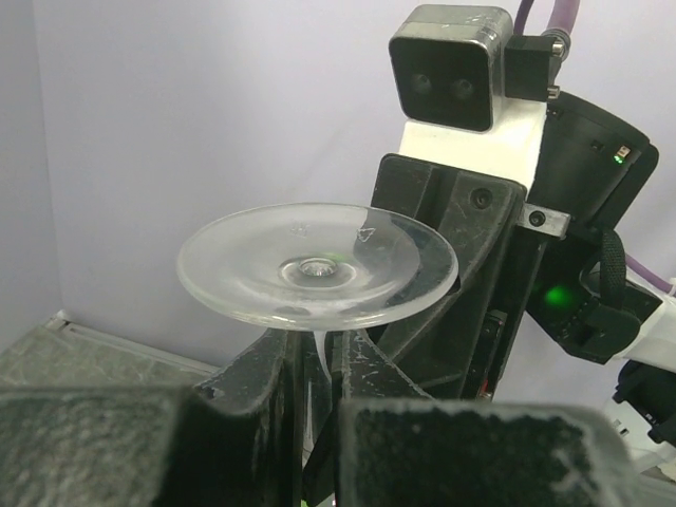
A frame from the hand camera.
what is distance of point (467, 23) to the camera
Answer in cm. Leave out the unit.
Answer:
16.1
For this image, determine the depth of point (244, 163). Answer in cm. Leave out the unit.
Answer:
65.6
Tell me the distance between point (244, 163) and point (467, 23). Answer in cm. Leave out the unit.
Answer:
52.8
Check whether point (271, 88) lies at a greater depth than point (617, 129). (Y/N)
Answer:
Y
